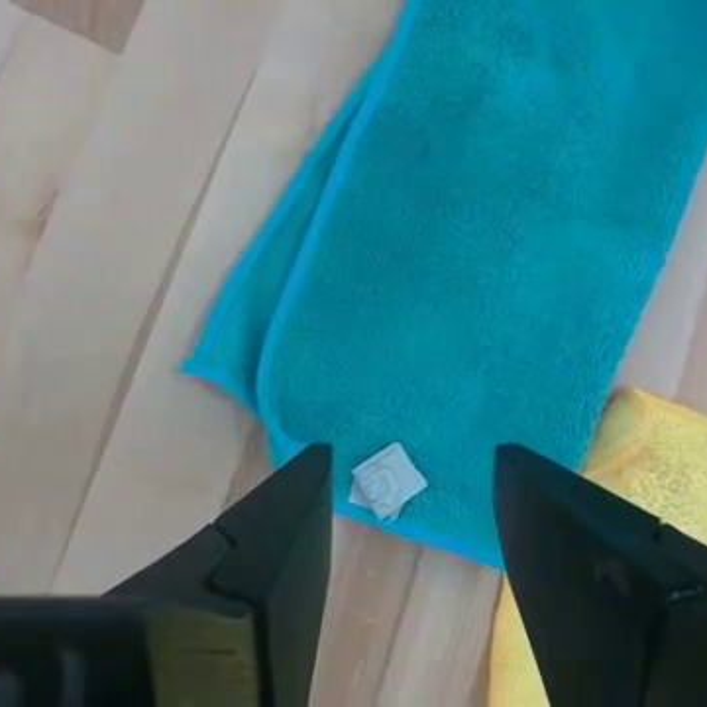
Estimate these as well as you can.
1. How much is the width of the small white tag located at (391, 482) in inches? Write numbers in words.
one inch
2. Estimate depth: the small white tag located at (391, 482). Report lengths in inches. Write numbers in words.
nine inches
